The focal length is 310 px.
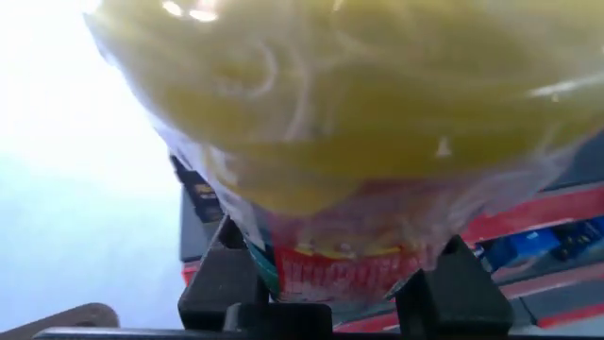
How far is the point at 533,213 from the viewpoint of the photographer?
0.35 m

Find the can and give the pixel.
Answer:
[359, 142]

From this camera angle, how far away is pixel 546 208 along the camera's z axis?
348 mm

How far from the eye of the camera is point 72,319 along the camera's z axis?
325 millimetres

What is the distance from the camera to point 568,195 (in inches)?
13.41
